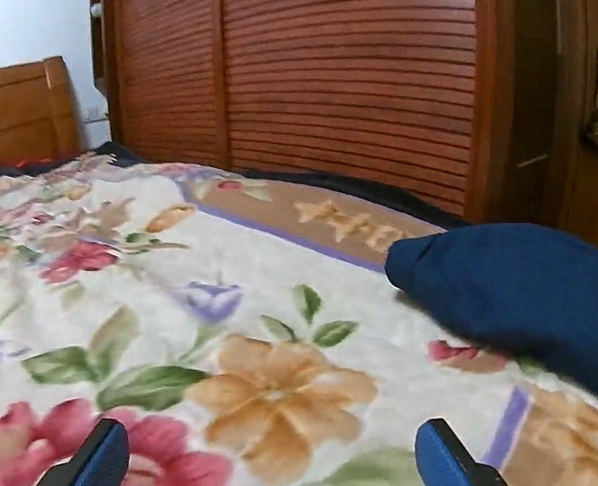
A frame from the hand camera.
- What's the distance from my viewpoint to the point at column 328, row 146 in cm? Round it.
- Approximately 78 cm.
- is the point at column 481, row 135 more distant from the lens than the point at column 140, row 152
- no
- Is it more than 20 cm from the camera to the point at column 383, row 403?
- yes
